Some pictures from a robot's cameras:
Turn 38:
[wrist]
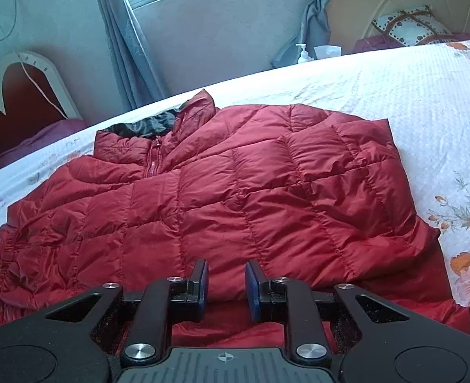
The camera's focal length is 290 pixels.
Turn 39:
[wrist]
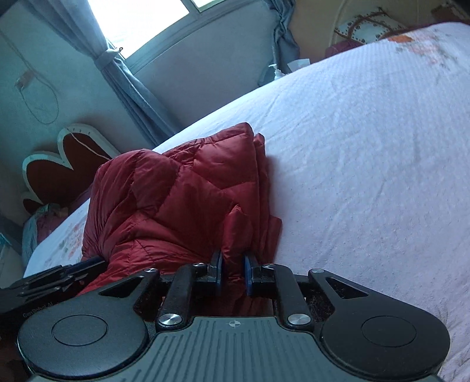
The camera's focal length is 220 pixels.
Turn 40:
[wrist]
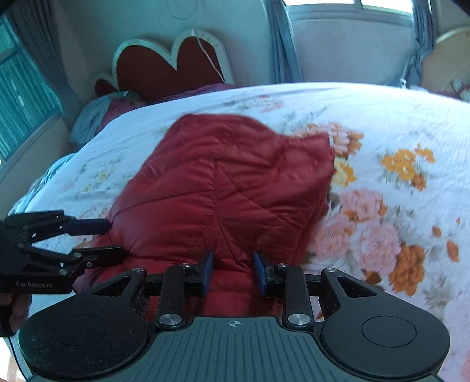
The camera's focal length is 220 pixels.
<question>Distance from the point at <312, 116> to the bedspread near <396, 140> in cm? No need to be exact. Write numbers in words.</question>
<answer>sixteen centimetres</answer>
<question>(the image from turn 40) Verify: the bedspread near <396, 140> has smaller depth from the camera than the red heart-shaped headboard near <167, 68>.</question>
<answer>yes</answer>
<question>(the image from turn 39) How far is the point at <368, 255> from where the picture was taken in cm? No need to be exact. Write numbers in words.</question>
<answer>eleven centimetres</answer>
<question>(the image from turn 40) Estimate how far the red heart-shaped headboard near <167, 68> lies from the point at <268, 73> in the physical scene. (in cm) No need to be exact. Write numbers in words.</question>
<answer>seventy-two centimetres</answer>
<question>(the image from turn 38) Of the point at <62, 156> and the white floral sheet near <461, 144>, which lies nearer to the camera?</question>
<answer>the white floral sheet near <461, 144></answer>
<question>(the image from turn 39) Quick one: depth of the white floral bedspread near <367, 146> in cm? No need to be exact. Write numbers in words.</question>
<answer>fifteen centimetres</answer>
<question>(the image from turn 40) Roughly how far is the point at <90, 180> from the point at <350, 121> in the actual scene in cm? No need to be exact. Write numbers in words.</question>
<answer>fifty-two centimetres</answer>
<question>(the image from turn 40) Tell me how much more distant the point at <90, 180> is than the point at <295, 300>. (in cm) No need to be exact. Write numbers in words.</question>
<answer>thirty-four centimetres</answer>
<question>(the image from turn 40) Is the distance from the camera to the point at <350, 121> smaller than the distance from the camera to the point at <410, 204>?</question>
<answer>no</answer>
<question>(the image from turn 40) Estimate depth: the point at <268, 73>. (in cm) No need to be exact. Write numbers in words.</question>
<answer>one hundred twenty-two centimetres</answer>
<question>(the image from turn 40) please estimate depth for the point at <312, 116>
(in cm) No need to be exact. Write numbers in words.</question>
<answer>thirty-six centimetres</answer>
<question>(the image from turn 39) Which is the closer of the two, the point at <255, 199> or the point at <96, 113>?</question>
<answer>the point at <255, 199></answer>
